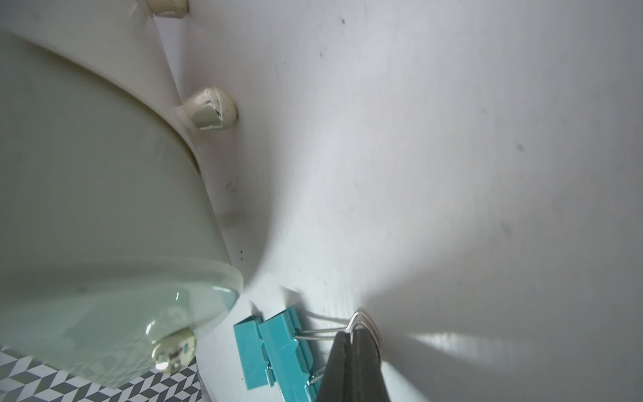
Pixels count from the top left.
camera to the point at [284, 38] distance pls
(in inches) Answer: 3.3 in.
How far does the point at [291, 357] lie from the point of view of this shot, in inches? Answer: 4.8 in.
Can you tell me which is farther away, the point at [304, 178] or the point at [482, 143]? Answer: The point at [304, 178].
